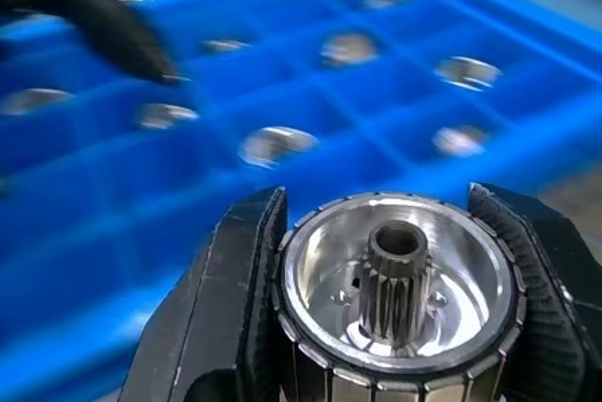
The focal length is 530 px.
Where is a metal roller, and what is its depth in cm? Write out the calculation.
Location: (397, 308)
Opposite edges: (281, 331), (519, 331)
Span in pixels = 519 - 281 = 238 px
Real span ≈ 3.1 cm
Distance = focal length × real span / span in pixels = 530 × 3.1 / 238 = 6.9 cm
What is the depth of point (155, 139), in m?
0.223
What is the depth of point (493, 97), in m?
0.238
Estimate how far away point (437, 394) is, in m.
0.063
